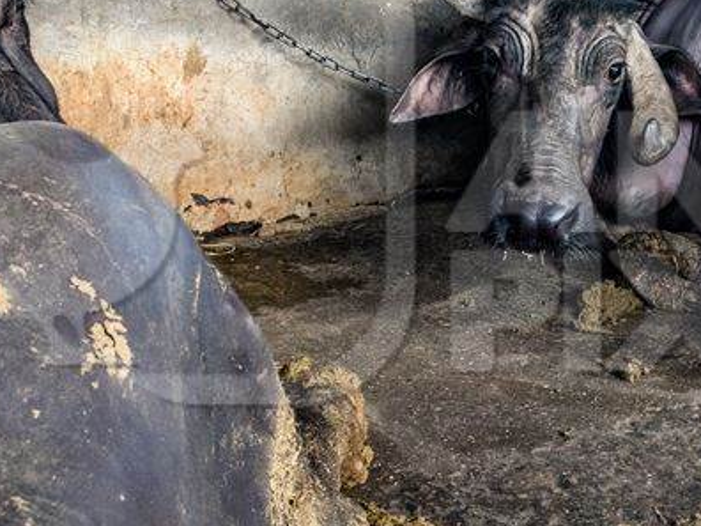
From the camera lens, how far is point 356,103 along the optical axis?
438 cm

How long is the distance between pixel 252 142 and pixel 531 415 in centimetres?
188

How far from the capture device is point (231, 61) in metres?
4.13

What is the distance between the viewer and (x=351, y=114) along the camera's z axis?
437 cm

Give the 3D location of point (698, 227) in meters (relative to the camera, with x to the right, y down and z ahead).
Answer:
(1.10, -0.11, 3.78)

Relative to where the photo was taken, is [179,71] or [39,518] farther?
[179,71]

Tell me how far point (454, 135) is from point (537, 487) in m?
2.45

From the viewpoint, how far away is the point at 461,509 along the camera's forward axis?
2245 millimetres

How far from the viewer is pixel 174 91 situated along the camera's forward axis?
4068 millimetres

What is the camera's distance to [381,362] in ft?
9.93

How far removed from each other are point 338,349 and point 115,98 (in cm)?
135

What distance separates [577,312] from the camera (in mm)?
3355

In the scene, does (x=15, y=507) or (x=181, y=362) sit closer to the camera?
(x=15, y=507)

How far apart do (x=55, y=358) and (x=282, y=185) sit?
10.1 feet

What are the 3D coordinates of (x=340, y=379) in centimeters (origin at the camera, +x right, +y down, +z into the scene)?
(-1, 22, 242)

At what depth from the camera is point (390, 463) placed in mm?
2443

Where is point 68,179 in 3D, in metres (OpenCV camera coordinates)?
(-0.31, -0.09, 1.38)

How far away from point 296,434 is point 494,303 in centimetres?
186

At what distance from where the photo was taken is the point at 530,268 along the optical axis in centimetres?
375

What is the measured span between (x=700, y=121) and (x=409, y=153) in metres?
1.14

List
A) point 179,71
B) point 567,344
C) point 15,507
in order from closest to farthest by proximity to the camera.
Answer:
point 15,507 < point 567,344 < point 179,71

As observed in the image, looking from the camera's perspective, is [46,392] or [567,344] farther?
[567,344]

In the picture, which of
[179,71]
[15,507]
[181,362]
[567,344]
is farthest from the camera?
[179,71]
